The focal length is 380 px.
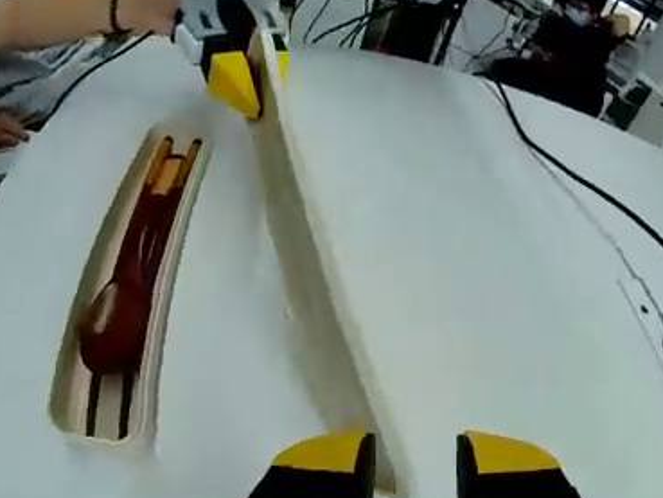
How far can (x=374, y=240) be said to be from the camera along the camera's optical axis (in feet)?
0.857

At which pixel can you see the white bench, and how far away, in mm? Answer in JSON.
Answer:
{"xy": [529, 337], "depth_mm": 223}

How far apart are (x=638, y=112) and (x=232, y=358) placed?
3470 mm

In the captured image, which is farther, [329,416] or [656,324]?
[656,324]

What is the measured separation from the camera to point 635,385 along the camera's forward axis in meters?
0.201

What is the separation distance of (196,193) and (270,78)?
0.106 m

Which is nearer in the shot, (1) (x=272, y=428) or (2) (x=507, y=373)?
(1) (x=272, y=428)

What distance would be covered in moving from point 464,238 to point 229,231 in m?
0.173

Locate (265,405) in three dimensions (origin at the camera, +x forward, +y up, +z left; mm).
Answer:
(173, -75, 35)

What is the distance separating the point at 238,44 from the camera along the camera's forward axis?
0.226 metres

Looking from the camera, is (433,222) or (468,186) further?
(468,186)

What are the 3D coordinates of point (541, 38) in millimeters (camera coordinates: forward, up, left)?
(1747, 1289, -1167)

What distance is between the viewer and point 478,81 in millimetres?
557

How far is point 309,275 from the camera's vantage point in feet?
0.544

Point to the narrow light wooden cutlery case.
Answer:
[72, 373]

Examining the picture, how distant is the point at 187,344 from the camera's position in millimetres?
187

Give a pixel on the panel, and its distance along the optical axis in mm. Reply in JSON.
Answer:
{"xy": [318, 265], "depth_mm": 155}

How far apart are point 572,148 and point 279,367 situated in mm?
515

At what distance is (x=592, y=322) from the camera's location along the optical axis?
239mm

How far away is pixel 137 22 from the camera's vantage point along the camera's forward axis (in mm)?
260
